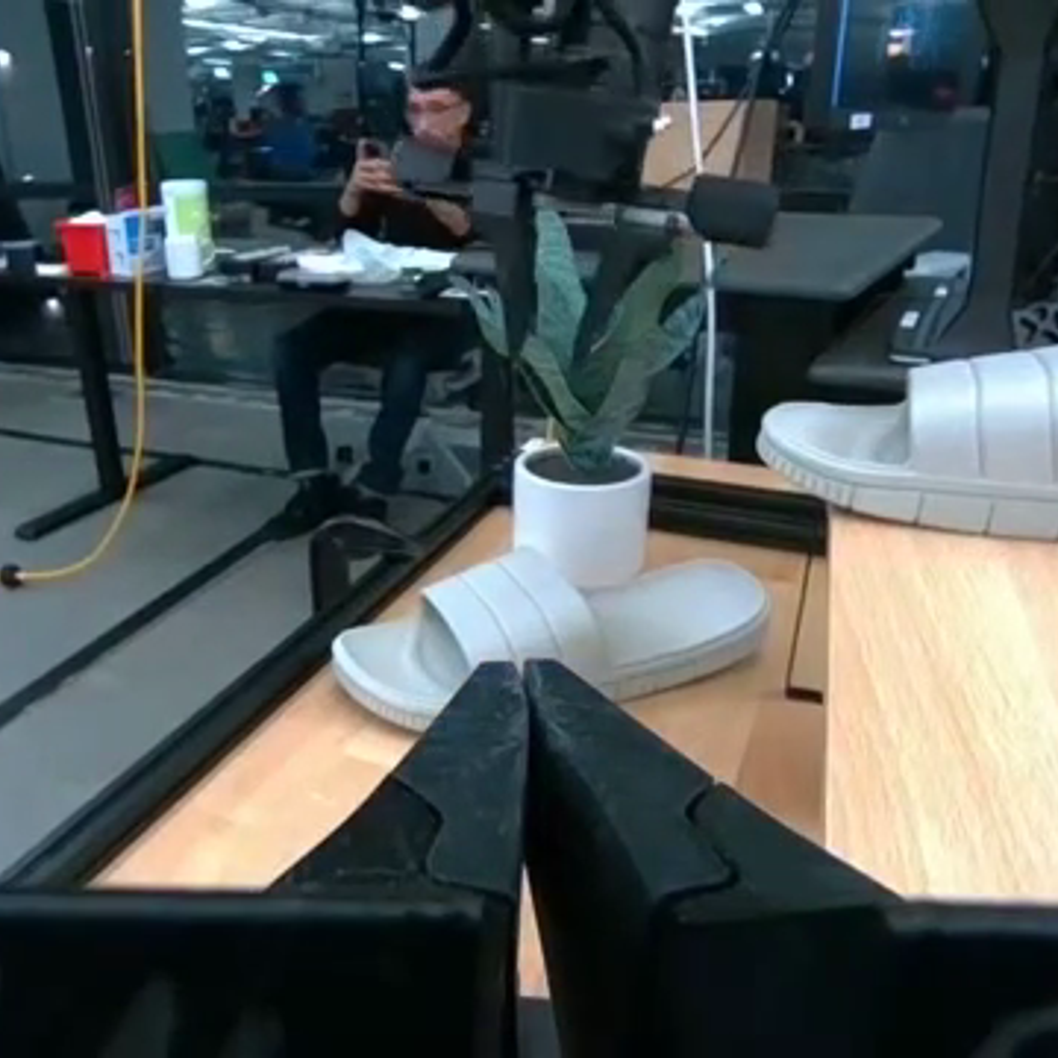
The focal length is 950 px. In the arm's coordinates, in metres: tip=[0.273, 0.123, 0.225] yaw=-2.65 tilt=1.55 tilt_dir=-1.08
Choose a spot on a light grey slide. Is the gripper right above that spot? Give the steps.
Light grey slide: at (1018, 454)
Spot straight below the gripper: below the picture
Offset right in the picture ≈ 0.212 m
Offset up in the picture ≈ 0.255 m
Picture right, in the arm's axes = (cos(yaw), sin(yaw)) = (cos(-2.65), sin(-2.65)) = (-0.882, -0.472)
Picture up, in the arm's axes = (-sin(yaw), cos(yaw)) = (0.472, -0.882)
Move = offset right × picture right + offset up × picture up = 0.212 × (-0.882, -0.472) + 0.255 × (0.472, -0.882) = (-0.067, -0.325) m
Target = tip + move = (0.273, 0.123) + (-0.067, -0.325) = (0.206, -0.202) m
Length of the move = √((-0.067)² + (-0.325)²) = 0.332 m
Lined up (within 0.02 m)? 0.332 ≥ 0.02, so no
